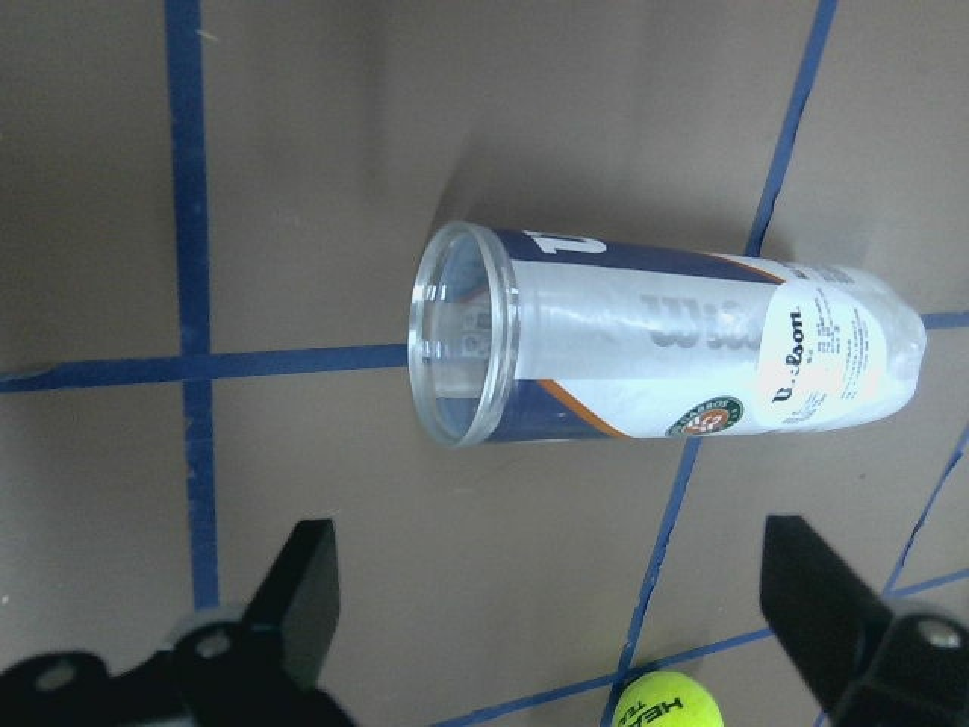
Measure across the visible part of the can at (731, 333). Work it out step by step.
True size ≈ 21.5 cm
Edge pixels: (408, 333), (924, 333)
Apparent size = 924 - 408 = 516 px
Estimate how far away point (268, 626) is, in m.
0.11
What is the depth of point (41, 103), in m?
0.20
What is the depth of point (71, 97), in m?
0.20
